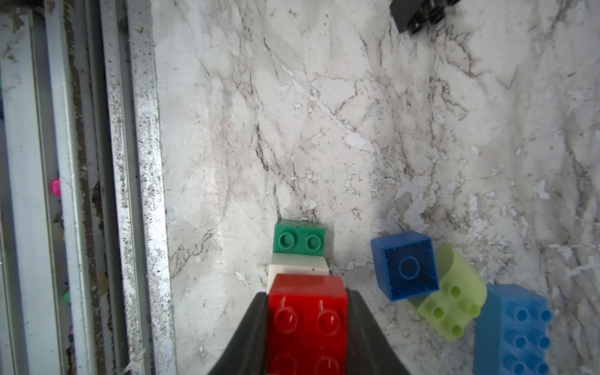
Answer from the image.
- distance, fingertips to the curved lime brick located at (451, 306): 10.4cm.
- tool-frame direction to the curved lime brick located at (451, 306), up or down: Down.
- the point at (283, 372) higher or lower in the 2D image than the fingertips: Lower.
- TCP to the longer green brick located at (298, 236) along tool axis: 3.9cm.
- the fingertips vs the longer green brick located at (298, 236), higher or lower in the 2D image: Lower.
